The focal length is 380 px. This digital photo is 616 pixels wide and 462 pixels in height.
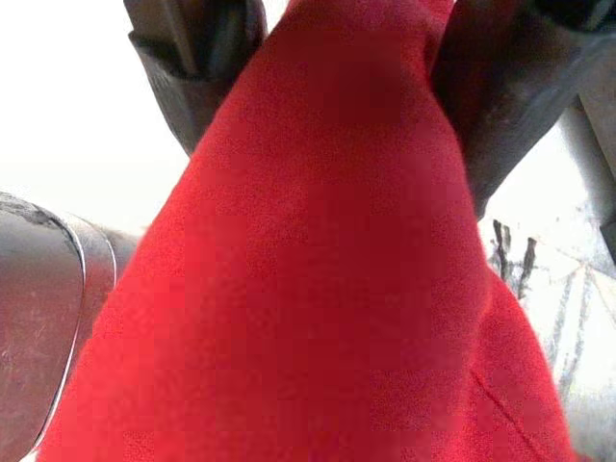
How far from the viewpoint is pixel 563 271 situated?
0.725 m

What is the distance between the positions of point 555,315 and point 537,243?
0.457 ft

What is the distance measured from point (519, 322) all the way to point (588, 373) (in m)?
0.844

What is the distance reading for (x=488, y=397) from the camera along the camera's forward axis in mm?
68

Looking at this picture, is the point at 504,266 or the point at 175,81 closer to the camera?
the point at 175,81

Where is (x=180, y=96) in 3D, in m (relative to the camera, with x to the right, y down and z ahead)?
(-0.020, -0.021, 0.059)

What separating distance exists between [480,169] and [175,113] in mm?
52

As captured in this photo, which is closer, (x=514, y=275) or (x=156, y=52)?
(x=156, y=52)

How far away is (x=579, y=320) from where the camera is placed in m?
0.723

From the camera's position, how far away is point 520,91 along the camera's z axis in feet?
0.177

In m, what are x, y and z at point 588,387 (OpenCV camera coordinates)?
(0.528, 0.290, 0.716)

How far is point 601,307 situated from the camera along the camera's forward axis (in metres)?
0.731

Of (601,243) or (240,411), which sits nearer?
(240,411)

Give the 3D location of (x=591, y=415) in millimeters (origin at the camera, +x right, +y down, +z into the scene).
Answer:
(531, 341, 713)

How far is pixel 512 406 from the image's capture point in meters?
0.068

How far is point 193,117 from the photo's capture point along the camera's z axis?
0.203 feet

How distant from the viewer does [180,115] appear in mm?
62

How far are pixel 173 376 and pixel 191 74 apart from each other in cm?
4.4

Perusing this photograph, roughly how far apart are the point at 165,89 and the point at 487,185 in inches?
2.24

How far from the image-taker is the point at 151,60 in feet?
0.184

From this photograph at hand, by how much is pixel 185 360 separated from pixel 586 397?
0.902 metres
